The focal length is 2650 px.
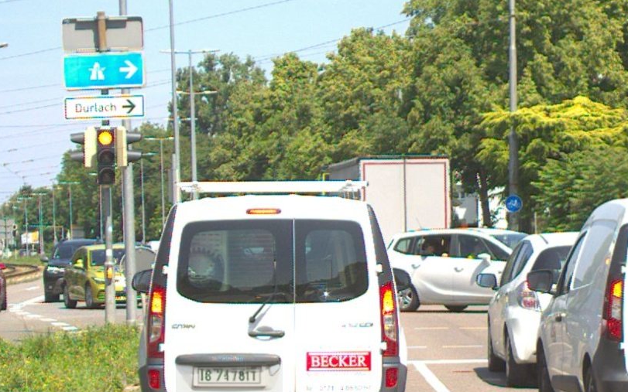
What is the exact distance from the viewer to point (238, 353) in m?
17.1

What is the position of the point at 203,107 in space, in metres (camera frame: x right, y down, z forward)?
(-1.63, -1.30, 39.33)

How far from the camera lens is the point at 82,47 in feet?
128

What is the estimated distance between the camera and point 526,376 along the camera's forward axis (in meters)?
27.6

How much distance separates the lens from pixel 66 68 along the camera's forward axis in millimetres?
39040

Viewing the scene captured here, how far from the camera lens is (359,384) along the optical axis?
17.2 m

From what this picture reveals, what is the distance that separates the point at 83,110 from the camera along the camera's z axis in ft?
127

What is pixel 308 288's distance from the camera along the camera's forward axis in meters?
17.2

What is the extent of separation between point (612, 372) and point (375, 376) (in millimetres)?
2350

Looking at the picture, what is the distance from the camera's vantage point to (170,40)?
39.1 m

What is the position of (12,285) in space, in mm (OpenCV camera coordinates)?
(-6794, 2005, 59831)

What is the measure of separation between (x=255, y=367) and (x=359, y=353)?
0.68m

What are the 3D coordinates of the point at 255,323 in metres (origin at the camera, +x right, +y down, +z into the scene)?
(-0.38, 0.82, 17.14)

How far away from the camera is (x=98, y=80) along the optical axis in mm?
39096
